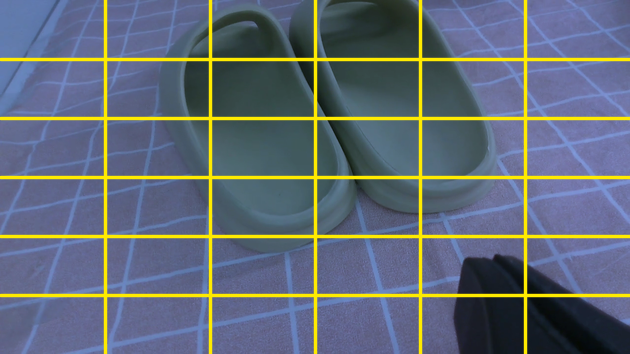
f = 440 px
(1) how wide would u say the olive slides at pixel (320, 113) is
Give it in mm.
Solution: 96 millimetres
